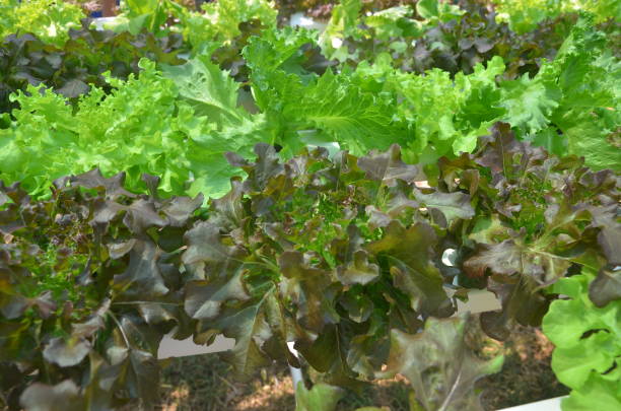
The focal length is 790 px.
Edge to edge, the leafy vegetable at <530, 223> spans 225 mm.
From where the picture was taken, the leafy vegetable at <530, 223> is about 912 mm away.
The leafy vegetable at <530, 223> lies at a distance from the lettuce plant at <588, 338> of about 161 mm.
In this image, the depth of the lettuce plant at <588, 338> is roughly 800 mm.
